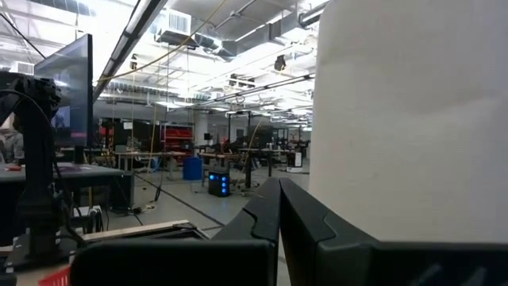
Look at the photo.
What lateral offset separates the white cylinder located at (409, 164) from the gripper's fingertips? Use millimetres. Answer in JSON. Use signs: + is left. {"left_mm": -87}
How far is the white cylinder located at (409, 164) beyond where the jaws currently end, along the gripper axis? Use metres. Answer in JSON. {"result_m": 0.050}
